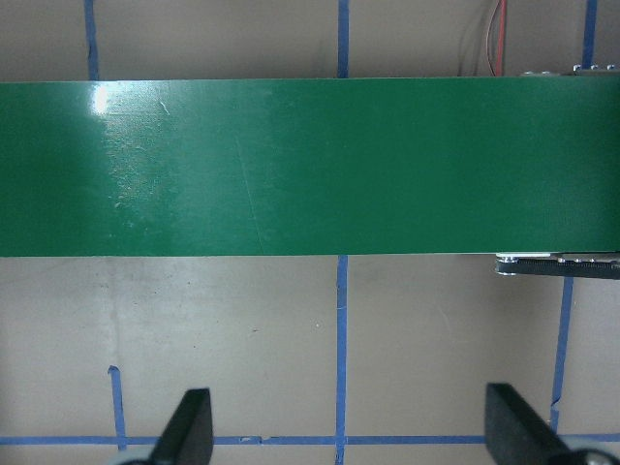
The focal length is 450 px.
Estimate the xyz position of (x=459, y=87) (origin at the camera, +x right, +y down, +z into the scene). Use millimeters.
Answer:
(121, -119, 371)

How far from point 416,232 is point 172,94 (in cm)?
23.6

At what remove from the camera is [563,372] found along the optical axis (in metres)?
0.489

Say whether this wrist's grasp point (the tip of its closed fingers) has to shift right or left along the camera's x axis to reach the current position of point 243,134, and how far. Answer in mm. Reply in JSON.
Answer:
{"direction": "left", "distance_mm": 69}

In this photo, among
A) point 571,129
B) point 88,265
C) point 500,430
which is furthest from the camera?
point 88,265

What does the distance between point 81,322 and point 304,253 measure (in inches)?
10.54

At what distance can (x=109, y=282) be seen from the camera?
474mm

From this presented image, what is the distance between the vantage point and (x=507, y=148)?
379 millimetres

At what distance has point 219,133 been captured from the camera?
1.246 ft

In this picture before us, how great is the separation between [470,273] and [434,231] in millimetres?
109

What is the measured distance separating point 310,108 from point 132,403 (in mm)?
374

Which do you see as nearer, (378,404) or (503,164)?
(503,164)

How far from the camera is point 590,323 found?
0.479 meters

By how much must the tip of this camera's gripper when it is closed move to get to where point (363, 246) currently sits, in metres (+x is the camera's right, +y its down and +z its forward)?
(0.033, -0.045, 0.232)

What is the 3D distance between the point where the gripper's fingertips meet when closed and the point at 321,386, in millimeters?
351

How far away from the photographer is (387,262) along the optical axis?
0.469 metres

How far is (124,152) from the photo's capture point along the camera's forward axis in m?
0.382

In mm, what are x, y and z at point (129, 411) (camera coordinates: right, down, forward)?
(-203, 199, 500)

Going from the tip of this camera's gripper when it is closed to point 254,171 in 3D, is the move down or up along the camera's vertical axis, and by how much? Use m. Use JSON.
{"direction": "up", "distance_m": 0.109}

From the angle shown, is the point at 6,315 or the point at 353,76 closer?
the point at 353,76

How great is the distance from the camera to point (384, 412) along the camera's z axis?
0.498 metres

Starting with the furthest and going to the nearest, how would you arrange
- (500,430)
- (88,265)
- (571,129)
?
(88,265) > (571,129) > (500,430)

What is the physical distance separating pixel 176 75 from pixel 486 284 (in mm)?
378

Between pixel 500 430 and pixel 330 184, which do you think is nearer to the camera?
pixel 500 430

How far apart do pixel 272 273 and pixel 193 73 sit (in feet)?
0.703

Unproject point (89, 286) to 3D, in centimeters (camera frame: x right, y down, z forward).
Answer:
(-23.5, 5.7, 47.5)

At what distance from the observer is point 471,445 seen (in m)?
0.505
